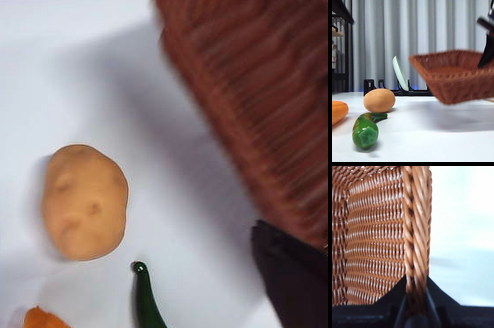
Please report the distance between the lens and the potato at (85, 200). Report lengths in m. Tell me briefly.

Looks like 0.279 m.

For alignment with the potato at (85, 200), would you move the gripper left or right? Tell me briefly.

Left.

